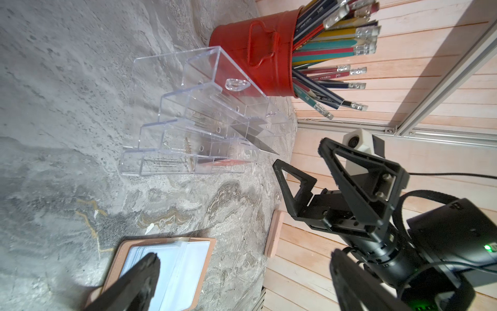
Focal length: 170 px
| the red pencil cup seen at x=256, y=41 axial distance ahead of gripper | 17.4 centimetres. |
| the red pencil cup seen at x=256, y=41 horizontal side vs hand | Right. |
